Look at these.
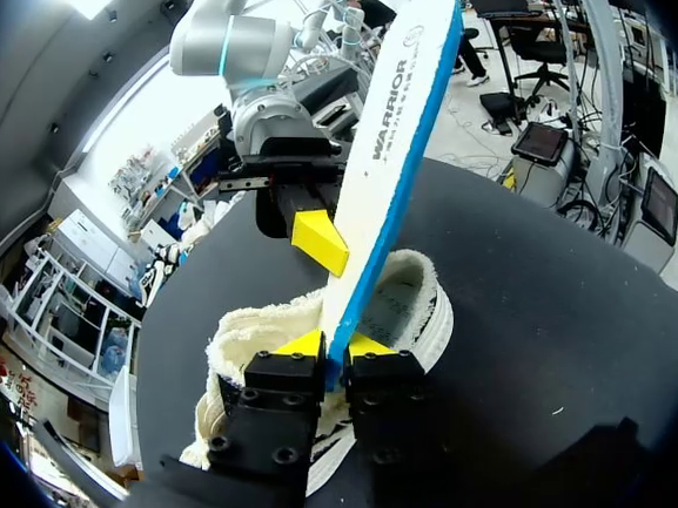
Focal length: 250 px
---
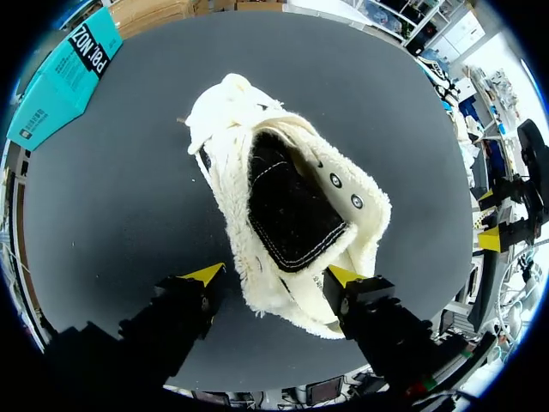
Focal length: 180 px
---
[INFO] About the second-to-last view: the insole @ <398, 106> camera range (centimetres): 8.4
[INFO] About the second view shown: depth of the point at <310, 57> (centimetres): 21.7
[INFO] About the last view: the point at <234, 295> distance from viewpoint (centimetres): 15.9
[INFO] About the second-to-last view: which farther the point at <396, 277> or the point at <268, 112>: point at <268, 112>
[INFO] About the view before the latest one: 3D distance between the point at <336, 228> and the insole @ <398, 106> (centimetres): 7.9
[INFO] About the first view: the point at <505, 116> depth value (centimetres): 126.5
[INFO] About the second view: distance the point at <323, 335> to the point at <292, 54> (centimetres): 35.5
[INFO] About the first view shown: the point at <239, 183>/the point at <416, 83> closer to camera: point at <416, 83>
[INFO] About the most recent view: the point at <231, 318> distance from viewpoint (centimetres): 15.5
